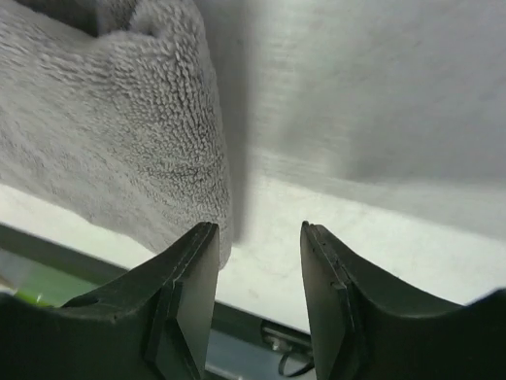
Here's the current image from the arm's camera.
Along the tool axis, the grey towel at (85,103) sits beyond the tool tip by 1.9 centimeters.
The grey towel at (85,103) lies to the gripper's left.
